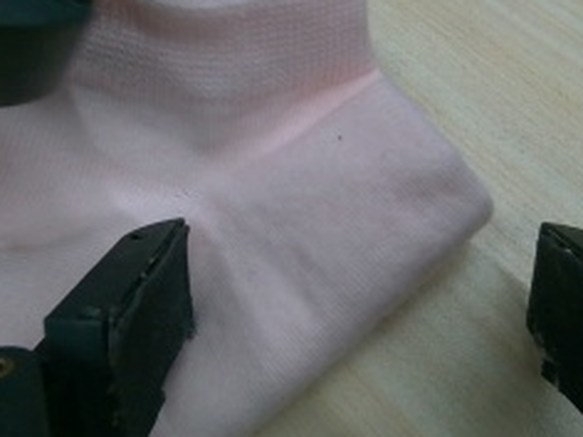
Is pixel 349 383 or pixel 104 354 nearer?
pixel 104 354

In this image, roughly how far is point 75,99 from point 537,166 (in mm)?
103

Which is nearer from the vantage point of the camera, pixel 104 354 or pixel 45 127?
pixel 104 354

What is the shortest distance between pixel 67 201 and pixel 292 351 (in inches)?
2.07

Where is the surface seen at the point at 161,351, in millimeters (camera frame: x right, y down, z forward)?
(-18, 19, 77)

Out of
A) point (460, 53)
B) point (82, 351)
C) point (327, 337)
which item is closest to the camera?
point (82, 351)

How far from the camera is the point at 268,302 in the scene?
0.100 metres

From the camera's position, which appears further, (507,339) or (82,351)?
(507,339)

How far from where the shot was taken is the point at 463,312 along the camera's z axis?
0.107 m

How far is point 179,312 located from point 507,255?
0.068 metres

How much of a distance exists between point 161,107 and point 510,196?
7.8cm

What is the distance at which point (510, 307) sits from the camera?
4.18 inches

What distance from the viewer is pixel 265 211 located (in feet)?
0.338

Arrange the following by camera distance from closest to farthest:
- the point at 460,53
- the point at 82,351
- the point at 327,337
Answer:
the point at 82,351
the point at 327,337
the point at 460,53

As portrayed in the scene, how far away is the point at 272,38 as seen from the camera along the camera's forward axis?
114 millimetres

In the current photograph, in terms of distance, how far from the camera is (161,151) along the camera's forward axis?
111 millimetres

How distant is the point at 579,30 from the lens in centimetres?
12.9

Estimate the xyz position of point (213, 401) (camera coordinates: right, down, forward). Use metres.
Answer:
(-0.014, 0.034, 0.099)

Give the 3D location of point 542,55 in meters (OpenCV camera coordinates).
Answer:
(0.061, -0.040, 0.128)

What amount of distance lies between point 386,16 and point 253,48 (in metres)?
0.043

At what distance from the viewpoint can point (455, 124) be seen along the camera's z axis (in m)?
0.123

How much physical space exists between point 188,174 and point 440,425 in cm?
6.9

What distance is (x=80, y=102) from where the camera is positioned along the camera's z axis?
120 millimetres
